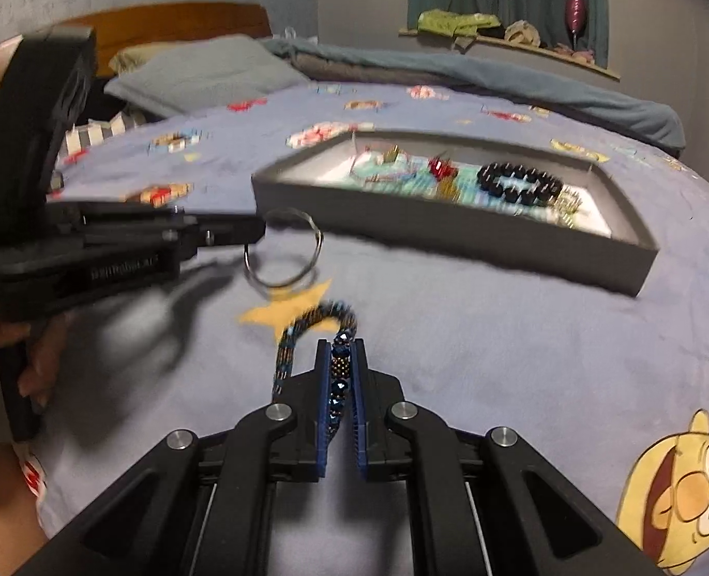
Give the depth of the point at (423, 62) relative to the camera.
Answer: The camera is 93.9 centimeters from the point at (423, 62).
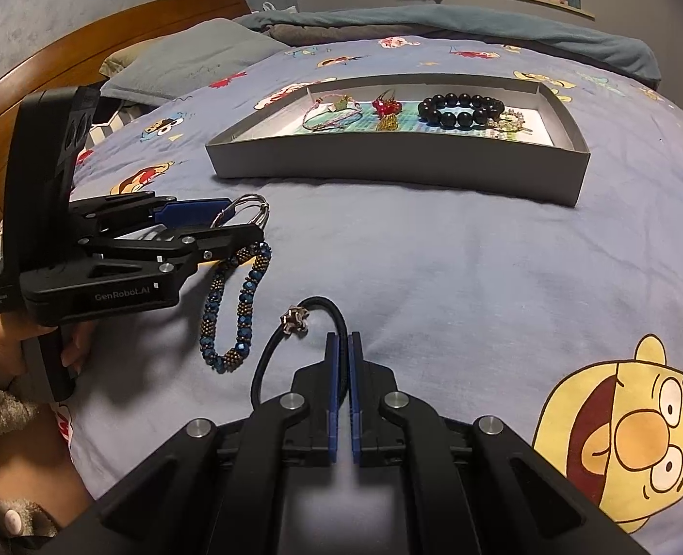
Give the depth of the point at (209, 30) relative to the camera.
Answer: The camera is 79.4 centimeters from the point at (209, 30).
